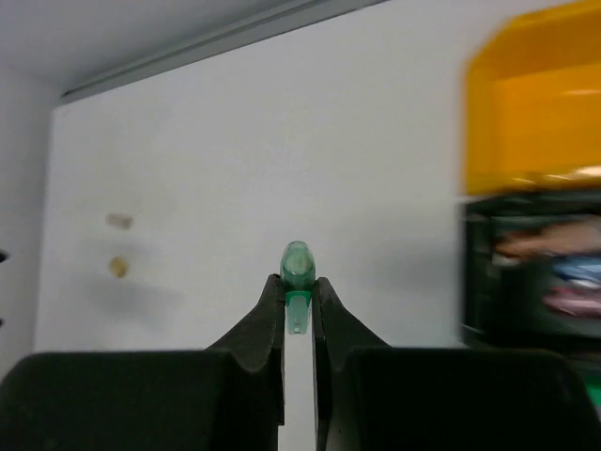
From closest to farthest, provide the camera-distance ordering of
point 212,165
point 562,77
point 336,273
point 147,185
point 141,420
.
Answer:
point 141,420, point 562,77, point 336,273, point 212,165, point 147,185

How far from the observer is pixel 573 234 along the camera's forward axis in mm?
284

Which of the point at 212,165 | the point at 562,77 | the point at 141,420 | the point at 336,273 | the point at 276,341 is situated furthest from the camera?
the point at 212,165

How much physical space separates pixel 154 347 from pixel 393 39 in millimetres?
535

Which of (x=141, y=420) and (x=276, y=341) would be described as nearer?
(x=141, y=420)

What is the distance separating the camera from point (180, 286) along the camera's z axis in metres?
0.543

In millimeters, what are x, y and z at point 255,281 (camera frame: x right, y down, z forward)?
(-65, 65, 469)

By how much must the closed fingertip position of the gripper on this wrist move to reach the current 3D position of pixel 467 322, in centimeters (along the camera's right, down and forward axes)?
(13.3, 5.4, 15.1)

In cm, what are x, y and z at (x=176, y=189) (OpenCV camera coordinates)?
(-20.0, -6.2, 56.2)

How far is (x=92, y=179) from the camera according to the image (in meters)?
0.692

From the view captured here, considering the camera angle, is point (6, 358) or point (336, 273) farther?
point (6, 358)

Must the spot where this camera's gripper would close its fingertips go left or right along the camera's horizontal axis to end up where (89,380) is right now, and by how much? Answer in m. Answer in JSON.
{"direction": "left", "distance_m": 0.016}

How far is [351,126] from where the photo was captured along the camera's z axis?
0.412 meters

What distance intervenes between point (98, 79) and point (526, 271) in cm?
80.5

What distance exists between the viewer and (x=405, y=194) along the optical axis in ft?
1.227

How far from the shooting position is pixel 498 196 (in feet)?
0.888

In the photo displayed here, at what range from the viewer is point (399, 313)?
37.0 centimetres

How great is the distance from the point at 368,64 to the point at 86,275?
2.014 feet

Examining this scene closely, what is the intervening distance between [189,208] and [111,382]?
0.537 m

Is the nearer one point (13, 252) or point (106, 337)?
point (106, 337)

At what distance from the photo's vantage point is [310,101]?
443 millimetres

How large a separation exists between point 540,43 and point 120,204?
62.5 centimetres

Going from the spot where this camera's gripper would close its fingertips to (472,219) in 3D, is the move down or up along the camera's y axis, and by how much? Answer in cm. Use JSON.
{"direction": "up", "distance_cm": 3.1}

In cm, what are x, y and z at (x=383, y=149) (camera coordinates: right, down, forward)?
(8.0, -8.5, 39.0)

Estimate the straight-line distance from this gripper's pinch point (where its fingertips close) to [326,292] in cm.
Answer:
2.8

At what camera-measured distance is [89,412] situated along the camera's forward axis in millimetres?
31

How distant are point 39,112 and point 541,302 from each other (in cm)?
108.3
